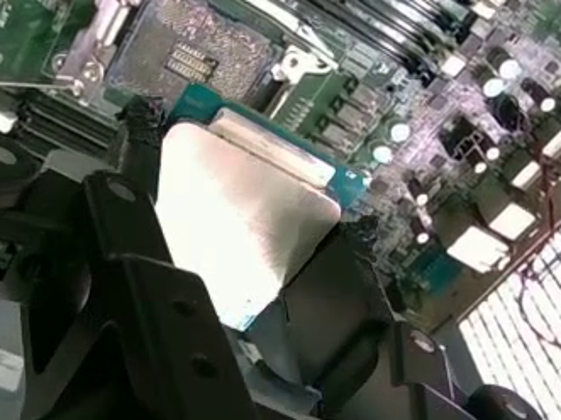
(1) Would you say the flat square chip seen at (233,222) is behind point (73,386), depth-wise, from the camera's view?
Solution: yes
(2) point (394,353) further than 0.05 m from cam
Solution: yes
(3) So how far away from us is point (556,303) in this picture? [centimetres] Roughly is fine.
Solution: It's 28 cm away.
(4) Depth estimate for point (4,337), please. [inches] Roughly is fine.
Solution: That's 9 in.
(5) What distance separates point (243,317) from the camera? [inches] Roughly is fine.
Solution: Looks like 7 in.
